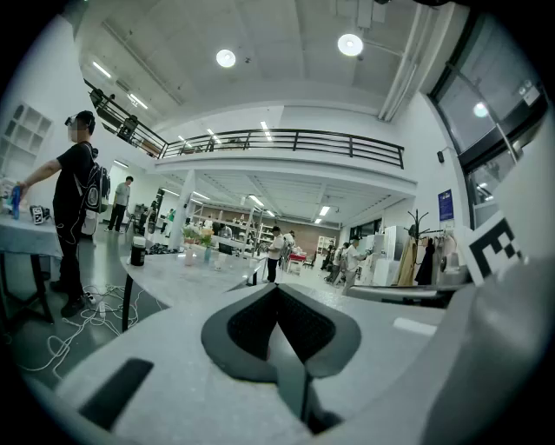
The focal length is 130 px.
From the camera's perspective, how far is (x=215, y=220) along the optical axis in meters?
2.833

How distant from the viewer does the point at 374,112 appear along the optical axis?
2450 mm

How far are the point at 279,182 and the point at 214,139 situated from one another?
2431mm

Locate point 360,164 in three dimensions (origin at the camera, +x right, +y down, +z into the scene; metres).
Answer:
(1.580, -1.100, 2.145)

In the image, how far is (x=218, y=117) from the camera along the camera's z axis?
3.886 metres

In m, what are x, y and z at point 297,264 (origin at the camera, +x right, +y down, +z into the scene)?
(0.870, 1.844, 5.560)

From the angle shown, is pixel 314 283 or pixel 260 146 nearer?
pixel 260 146

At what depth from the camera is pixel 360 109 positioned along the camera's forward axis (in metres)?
2.553

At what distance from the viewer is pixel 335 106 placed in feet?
8.987

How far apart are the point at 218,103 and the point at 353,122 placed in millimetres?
4405

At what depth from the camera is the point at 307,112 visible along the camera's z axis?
2981mm

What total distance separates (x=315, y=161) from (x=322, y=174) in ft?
0.950

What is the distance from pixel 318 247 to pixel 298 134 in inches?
177.90

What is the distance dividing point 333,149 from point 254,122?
3176 mm

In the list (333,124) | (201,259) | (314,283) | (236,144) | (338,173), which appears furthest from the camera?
(314,283)

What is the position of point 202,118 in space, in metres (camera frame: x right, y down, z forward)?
(-2.943, -4.073, 3.912)

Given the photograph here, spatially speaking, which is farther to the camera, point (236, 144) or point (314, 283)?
point (314, 283)

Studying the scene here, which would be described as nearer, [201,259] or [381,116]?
[201,259]

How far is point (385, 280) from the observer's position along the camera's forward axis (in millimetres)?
1937

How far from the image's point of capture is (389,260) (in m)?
2.014

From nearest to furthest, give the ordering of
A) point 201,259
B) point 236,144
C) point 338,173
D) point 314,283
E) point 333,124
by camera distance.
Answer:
1. point 201,259
2. point 338,173
3. point 333,124
4. point 236,144
5. point 314,283

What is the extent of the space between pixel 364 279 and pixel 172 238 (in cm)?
508.5

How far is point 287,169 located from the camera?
252.9cm
